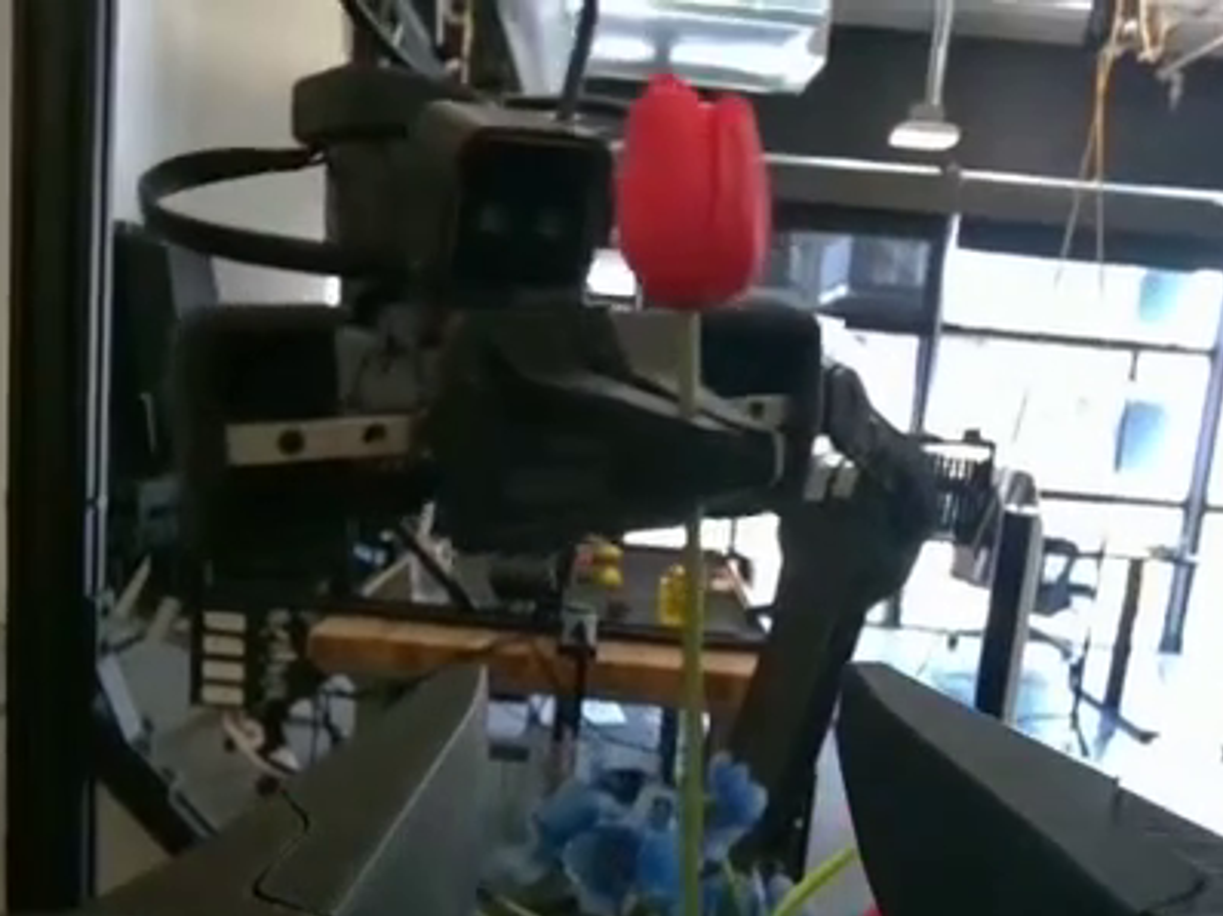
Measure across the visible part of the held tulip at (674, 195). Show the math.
Physical size ≈ 3.1 cm
Opposite edges: (616, 195), (769, 195)
Size in pixels = 769 - 616 = 153 px
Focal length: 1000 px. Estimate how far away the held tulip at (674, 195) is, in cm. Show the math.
Distance = focal length × physical size / size in pixels = 1000 × 3.1 / 153 = 20.3 cm
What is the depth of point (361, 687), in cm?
164.0
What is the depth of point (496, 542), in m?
0.242
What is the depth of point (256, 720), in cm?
174.0
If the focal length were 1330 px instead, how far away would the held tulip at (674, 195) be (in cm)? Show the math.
Distance = focal length × physical size / size in pixels = 1330 × 3.1 / 153 = 26.9 cm
